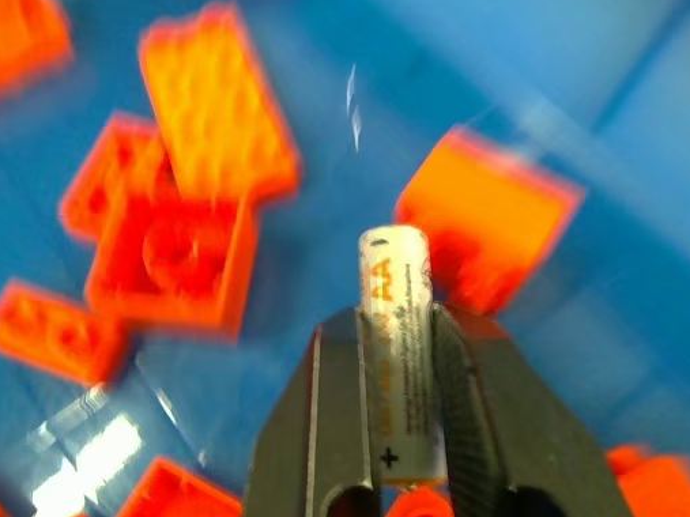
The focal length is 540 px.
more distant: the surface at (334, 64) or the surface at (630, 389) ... surface at (334, 64)
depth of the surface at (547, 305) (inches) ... 5.3
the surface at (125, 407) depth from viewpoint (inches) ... 5.2
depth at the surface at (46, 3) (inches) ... 7.1
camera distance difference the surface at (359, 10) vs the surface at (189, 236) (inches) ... 1.8
